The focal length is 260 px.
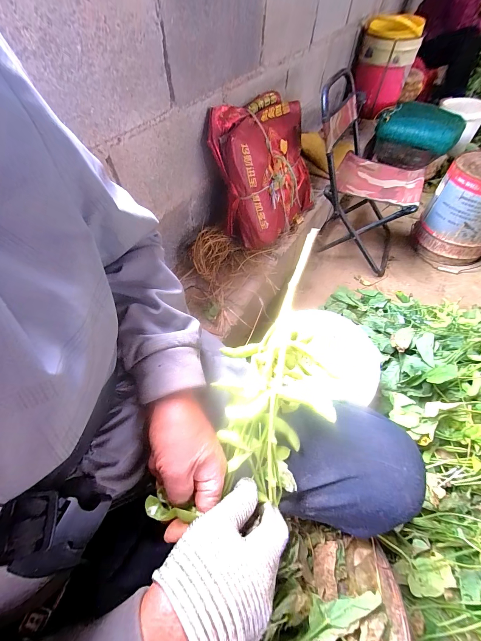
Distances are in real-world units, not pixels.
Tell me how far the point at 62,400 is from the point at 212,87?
0.809 m

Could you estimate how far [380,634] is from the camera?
0.947ft

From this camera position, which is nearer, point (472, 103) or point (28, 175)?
point (28, 175)

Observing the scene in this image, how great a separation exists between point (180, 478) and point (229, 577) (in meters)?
0.075

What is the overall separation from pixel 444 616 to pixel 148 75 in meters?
1.201

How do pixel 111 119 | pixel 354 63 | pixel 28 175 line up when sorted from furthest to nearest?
pixel 354 63, pixel 111 119, pixel 28 175

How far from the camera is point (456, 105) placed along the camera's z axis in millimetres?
1831

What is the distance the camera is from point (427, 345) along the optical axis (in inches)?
23.61

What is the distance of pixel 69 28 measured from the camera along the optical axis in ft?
1.230

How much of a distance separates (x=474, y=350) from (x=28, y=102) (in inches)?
32.73

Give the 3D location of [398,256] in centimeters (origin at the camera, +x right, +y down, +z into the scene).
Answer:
(73.3, -29.9, 119.4)

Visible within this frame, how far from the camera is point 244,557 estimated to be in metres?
0.201

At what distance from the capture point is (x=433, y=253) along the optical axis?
115.2 cm

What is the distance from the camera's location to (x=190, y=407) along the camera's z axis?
0.246m

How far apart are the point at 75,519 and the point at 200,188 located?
0.776 meters

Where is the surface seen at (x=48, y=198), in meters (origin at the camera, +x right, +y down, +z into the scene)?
(-0.128, -0.082, 0.172)

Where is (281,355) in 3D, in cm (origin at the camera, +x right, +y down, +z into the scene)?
(3.9, 3.4, 25.0)

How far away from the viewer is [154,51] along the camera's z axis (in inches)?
19.58

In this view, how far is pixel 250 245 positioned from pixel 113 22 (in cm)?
53.2

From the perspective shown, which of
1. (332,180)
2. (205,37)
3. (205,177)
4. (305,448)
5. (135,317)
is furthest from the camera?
(332,180)

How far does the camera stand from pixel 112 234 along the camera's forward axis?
0.234m

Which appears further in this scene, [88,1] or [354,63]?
[354,63]

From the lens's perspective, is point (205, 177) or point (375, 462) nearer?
point (375, 462)
